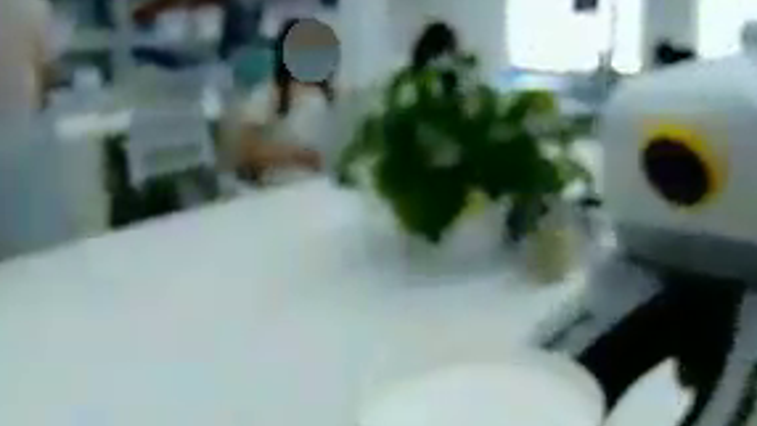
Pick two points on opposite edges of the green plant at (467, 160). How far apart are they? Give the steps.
True size ≈ 26.4 cm
Edge pixels: (416, 234), (514, 93)
Size in pixels = √((514 - 416)² + (234 - 93)²) = 172 px
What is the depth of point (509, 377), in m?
0.126
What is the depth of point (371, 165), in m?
0.874
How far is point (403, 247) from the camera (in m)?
0.987
